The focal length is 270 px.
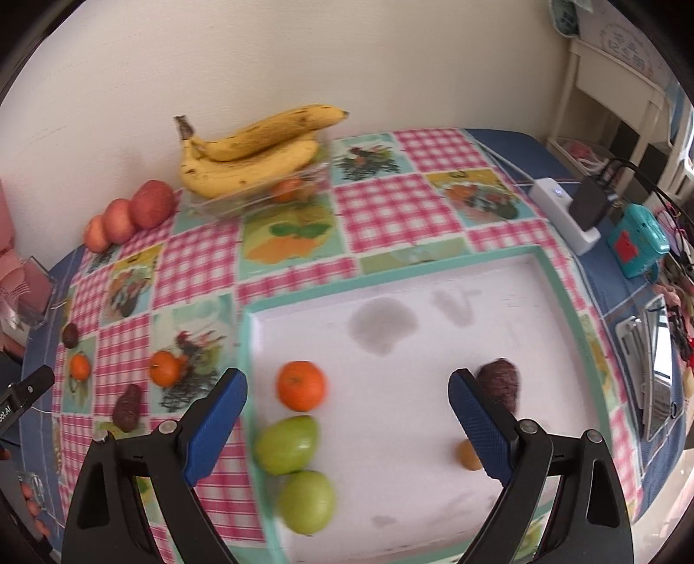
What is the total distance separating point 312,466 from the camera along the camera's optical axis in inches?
6.81

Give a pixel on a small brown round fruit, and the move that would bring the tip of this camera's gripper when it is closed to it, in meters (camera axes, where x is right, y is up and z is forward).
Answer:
(468,453), offset (0.083, -0.070, 0.018)

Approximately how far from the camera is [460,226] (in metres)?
0.257

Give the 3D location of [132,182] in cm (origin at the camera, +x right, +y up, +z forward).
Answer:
(-38.4, 20.9, 33.0)

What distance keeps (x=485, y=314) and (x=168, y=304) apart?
330mm

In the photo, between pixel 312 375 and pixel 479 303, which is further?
pixel 479 303

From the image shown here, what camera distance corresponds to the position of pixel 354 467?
0.170 meters

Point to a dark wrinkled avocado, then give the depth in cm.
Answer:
(499,382), 15.9 cm

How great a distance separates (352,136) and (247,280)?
29.9 centimetres

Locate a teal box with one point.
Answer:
(637,241)

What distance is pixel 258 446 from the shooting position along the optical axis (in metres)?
0.155

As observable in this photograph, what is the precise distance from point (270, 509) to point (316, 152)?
1.152 ft

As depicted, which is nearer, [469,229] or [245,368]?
[245,368]

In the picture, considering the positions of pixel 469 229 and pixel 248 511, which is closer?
pixel 248 511

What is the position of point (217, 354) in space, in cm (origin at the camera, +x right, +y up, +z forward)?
(-12.1, -5.3, 22.7)

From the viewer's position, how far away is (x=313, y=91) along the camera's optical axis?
0.997 ft

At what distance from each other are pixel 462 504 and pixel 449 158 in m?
0.416

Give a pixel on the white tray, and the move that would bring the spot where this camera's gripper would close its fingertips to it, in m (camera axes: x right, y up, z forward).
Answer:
(433, 329), offset (0.073, 0.010, 0.085)

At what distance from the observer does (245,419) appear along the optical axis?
171mm

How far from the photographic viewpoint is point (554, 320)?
0.201 m

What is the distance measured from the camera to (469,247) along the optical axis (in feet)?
0.807
